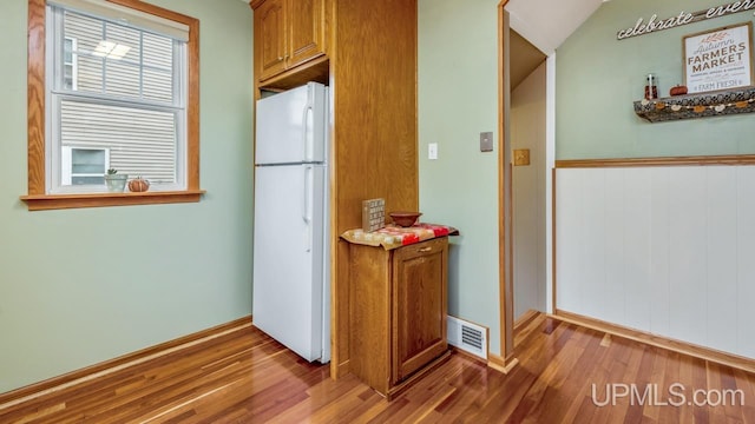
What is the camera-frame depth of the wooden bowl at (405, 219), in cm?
206.6
